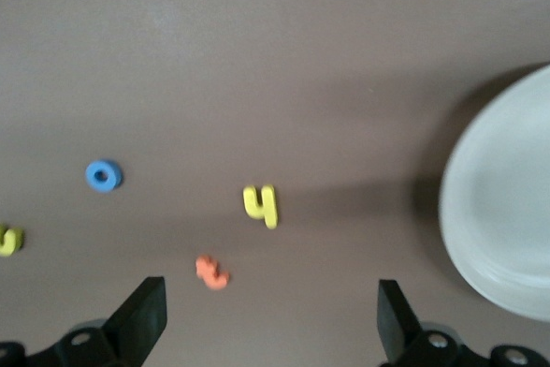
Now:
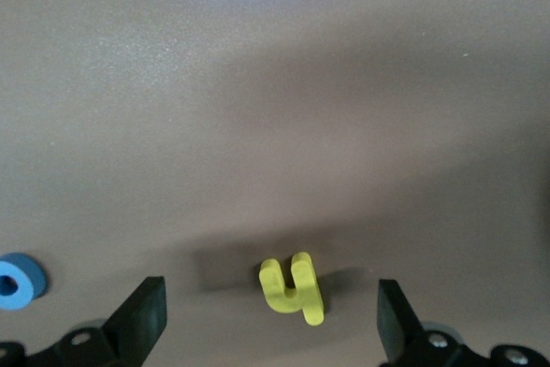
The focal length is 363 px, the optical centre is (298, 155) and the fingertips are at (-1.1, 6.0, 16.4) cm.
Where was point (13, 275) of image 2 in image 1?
[106, 170]
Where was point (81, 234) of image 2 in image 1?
[147, 154]
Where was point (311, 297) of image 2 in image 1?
[271, 211]
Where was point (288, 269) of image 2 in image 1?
[260, 192]
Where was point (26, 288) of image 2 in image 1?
[112, 179]
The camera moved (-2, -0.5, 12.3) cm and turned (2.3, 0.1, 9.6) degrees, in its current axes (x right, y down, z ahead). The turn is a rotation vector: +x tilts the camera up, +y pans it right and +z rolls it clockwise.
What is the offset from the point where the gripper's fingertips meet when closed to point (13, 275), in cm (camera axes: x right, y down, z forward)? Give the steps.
In image 1: (106, 170)
Lens distortion: small
Without the rotation = (106, 170) rotated by (-2.3, -0.1, -9.6) degrees = (111, 217)
Parallax in x = 111 - 13 = 98 px
Pixels from centre = 111 - 298 = -187 px
Depth = (focal length · move right - pixels from centre · move ahead) / parallax = (363 · (-2) - (-187) · 12.3) / 98 = (-726 - (-2300.1)) / 98 = 1574.1 / 98 = 16.1 cm
Right of the camera = (x - centre x) · depth / focal length = (13 - 298) · 16.1 / 363 = -12.6 cm
Down from the camera = (y - centre y) · depth / focal length = (275 - 155) · 16.1 / 363 = 5.3 cm
From the fingertips = (right, down, depth) - fingertips = (-12.6, 5.3, 16.1) - (-1.1, 6.0, 16.4) = (-11.5, -0.7, -0.3) cm
Would the fingertips close on that exact spot? no
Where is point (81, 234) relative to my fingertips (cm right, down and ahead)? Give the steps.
In image 1: (147, 154)
Lens distortion: small
Without the rotation = (147, 154) rotated by (-2.3, -0.1, -9.6) degrees = (149, 194)
Parallax in x = 149 - 81 = 68 px
Pixels from centre = 149 - 298 = -149 px
Depth = (focal length · move right - pixels from centre · move ahead) / parallax = (363 · (-2) - (-149) · 12.3) / 68 = (-726 - (-1832.7)) / 68 = 1106.7 / 68 = 16.3 cm
Right of the camera = (x - centre x) · depth / focal length = (81 - 298) · 16.3 / 363 = -9.7 cm
Down from the camera = (y - centre y) · depth / focal length = (234 - 155) · 16.3 / 363 = 3.5 cm
From the fingertips = (right, down, depth) - fingertips = (-9.7, 3.5, 16.3) - (-1.1, 6.0, 16.4) = (-8.6, -2.5, -0.1) cm
Would the fingertips close on that exact spot? no
